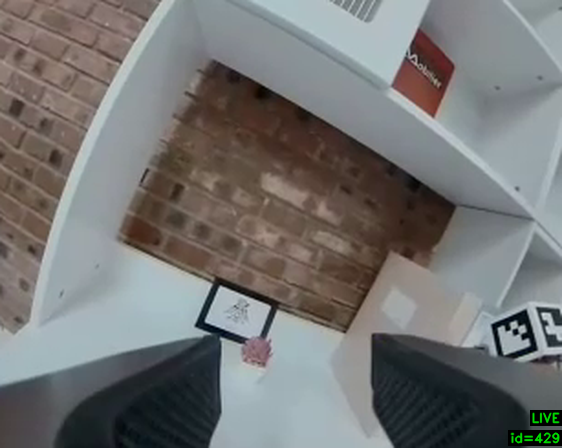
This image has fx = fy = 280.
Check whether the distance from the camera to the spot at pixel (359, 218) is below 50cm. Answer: no
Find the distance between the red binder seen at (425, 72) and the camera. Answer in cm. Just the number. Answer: 49.4
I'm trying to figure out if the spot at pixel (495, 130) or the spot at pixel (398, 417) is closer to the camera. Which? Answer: spot at pixel (398, 417)
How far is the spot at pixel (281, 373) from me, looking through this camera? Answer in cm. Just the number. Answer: 54.1
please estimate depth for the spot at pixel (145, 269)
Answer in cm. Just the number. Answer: 55.3
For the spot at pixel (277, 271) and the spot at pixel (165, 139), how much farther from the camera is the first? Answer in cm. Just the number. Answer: 10.0
